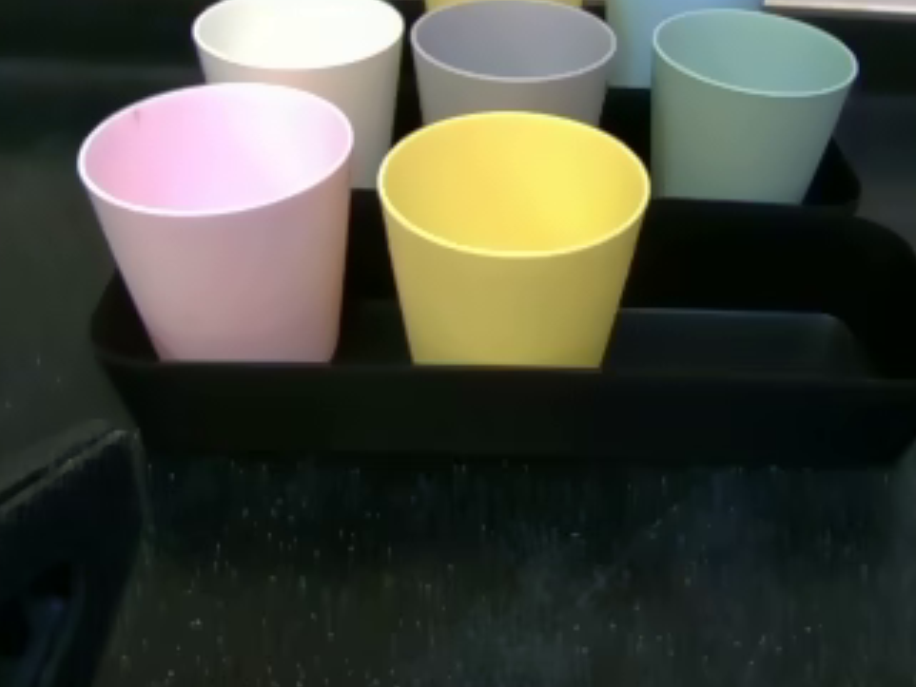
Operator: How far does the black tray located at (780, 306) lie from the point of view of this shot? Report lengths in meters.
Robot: Close to 0.34 m.
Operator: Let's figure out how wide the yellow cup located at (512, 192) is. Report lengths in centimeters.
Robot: Just about 7 cm.
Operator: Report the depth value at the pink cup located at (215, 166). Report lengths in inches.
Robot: Depth: 11 in.
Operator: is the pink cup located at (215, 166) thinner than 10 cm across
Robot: Yes
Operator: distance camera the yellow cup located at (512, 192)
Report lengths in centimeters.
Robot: The depth is 29 cm.
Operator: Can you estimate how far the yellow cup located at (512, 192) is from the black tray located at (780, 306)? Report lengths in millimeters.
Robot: About 117 mm.
